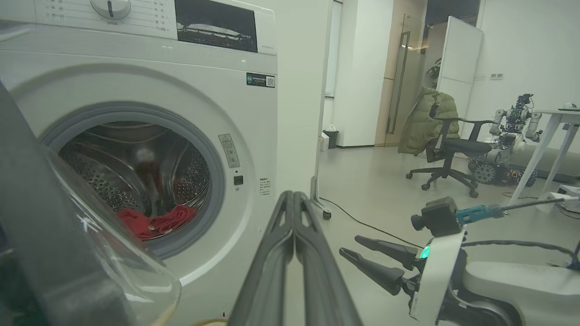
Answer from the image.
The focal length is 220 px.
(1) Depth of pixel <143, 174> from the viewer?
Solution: Approx. 67.6 centimeters.
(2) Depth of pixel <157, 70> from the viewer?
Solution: Approx. 36.0 centimeters.
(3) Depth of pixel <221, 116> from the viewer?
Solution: Approx. 43.2 centimeters.
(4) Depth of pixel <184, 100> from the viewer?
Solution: Approx. 39.5 centimeters.
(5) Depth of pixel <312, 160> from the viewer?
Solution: Approx. 126.7 centimeters.
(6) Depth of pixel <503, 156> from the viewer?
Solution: Approx. 196.7 centimeters.
